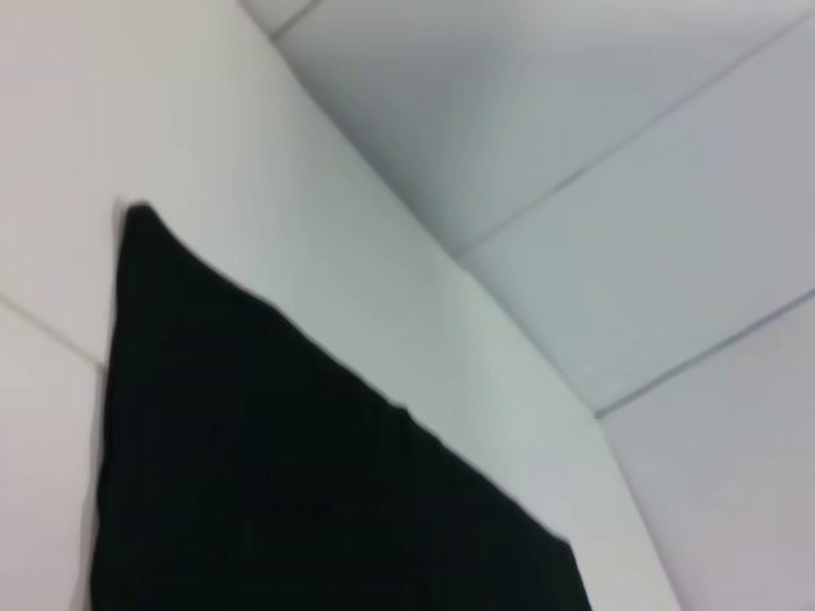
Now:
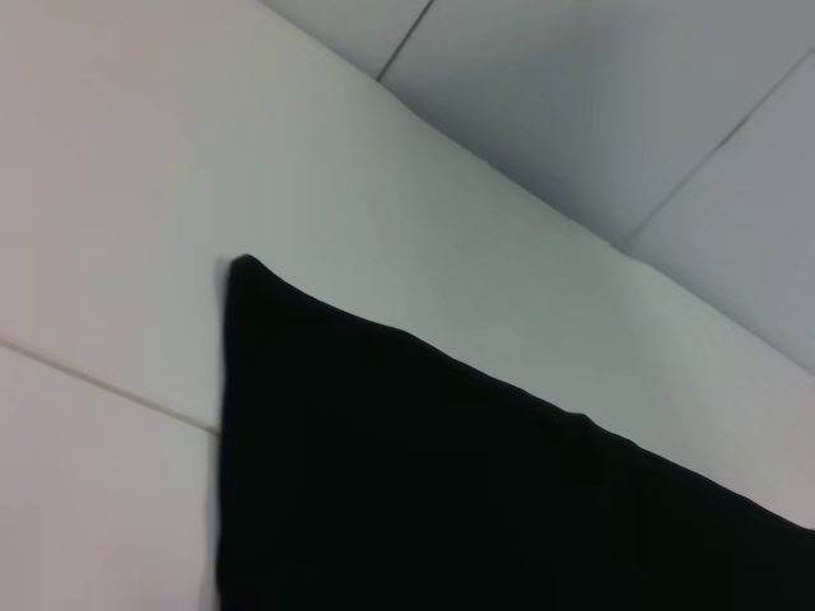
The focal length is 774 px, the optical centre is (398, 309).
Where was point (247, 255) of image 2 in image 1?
[145, 202]
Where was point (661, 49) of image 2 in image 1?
[531, 93]
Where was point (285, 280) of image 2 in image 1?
[175, 234]
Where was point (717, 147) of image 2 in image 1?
[555, 191]
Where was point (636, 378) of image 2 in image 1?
[448, 380]
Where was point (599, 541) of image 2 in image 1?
[399, 516]
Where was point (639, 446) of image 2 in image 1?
[442, 440]
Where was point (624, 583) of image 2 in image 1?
[412, 554]
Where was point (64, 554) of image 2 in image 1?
out of view
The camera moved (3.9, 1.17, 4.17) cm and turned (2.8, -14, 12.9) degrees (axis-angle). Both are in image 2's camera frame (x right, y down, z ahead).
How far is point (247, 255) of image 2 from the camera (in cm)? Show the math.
In image 1: (145, 202)
Lens distortion: small
Without the rotation = (145, 202) rotated by (-2.8, 14, -12.9) degrees = (329, 280)
Shift in x = 329 - 247 = 82 px
Pixels from centre = 329 - 398 = -69 px
Depth = (focal length * move right - pixels from centre * move ahead) / shift = (774 * 3.9 - (-69) * 4.17) / 82 = (3018.6 - (-287.73)) / 82 = 3306.33 / 82 = 40.3 cm
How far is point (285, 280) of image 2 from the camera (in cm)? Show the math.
In image 1: (175, 234)
Lens distortion: small
Without the rotation = (175, 234) rotated by (-2.8, 14, -12.9) degrees = (362, 303)
Shift in x = 362 - 285 = 77 px
Pixels from centre = 362 - 398 = -36 px
Depth = (focal length * move right - pixels from centre * move ahead) / shift = (774 * 3.9 - (-36) * 4.17) / 77 = (3018.6 - (-150.12)) / 77 = 3168.72 / 77 = 41.2 cm
